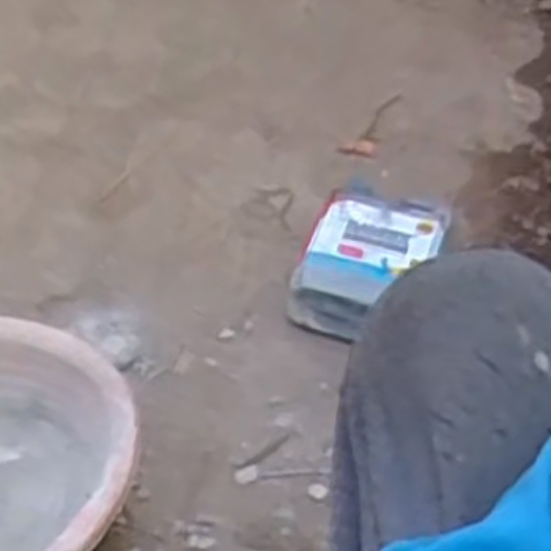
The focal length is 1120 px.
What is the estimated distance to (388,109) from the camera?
1.232 meters

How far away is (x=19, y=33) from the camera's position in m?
1.385

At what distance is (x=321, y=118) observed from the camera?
1247mm

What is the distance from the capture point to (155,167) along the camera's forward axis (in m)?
1.196

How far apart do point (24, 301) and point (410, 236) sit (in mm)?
368

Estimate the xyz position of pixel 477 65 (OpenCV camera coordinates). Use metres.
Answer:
(0.229, -0.235, 1.282)

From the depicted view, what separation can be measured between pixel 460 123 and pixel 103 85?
0.411 metres

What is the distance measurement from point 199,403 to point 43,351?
0.197m

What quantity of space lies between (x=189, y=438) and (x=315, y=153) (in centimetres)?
37.7

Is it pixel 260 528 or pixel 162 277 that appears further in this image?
pixel 162 277

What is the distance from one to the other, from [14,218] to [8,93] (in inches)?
8.65

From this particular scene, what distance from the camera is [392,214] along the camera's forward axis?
1049 mm

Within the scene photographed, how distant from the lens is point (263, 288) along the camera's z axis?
1082mm

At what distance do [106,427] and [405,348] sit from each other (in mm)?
416

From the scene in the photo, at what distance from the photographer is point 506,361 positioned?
446 millimetres

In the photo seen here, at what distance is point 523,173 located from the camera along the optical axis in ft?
3.901

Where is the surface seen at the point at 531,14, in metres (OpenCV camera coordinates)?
(0.301, -0.303, 1.338)

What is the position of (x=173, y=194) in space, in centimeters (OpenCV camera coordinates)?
(-10.4, -8.2, 116.5)

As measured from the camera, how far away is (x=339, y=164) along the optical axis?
1.194m
